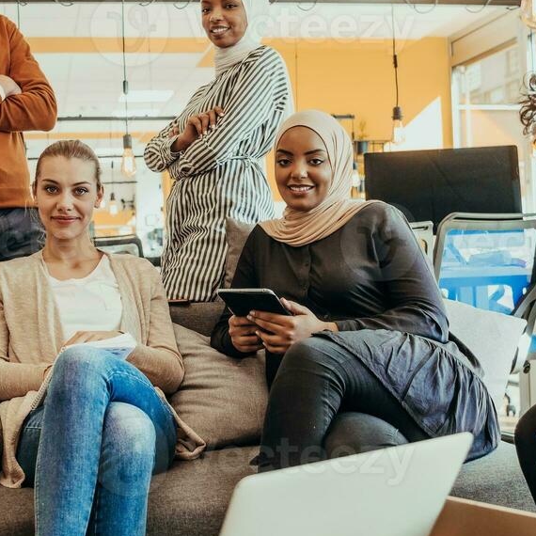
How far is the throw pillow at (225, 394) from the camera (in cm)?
223.4
